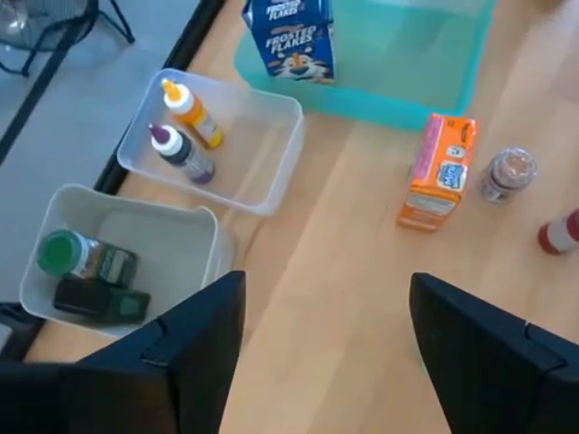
How wide is the small jar at (74, 254), for grasping purposes? Answer in millimetres. Reply in plain English. -> Side to side, the width of the small jar at (74, 254) is about 41 mm.
How long is the small jar at (74, 254) physically? Answer in millimetres. Reply in plain English. -> Based on the photo, the length of the small jar at (74, 254) is estimated at 104 mm.
Say how far the yellow-tipped orange bottle at (192, 115) is from the small jar at (74, 254). Answer in millimetres. Reply in plain English. -> Measured in 3D, the distance from the yellow-tipped orange bottle at (192, 115) to the small jar at (74, 254) is 181 mm.
